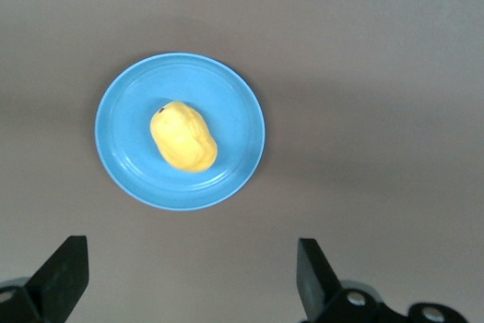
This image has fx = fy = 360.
What advance is still needed to bring the fingertips level with the yellow potato at 179,130? Roughly is fine.
about 22 centimetres
Shift the hand to face the yellow potato at 179,130: how much over and up or down? Roughly is fine.
left by 3 centimetres, up by 2 centimetres
To get the tool pointing straight at the plate at 194,79, which way do I go and by how much? Roughly is fine.
left by 2 centimetres, up by 7 centimetres
Moving forward 60 centimetres along where it's aimed, does the hand stay short of the plate at 194,79? Reply YES or NO.
NO
